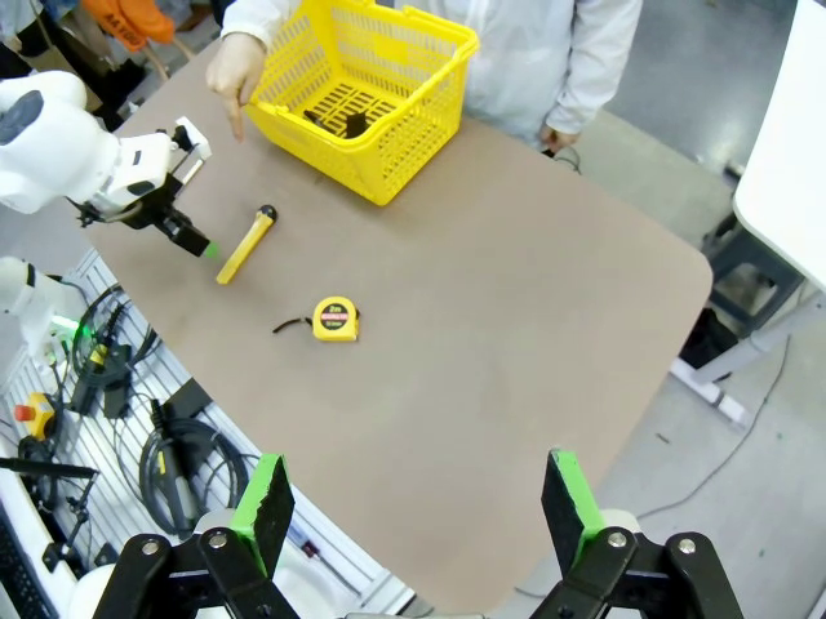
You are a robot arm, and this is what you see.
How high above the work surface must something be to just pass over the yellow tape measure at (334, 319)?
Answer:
About 2.3 cm.
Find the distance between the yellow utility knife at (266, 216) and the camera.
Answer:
About 69.4 cm.
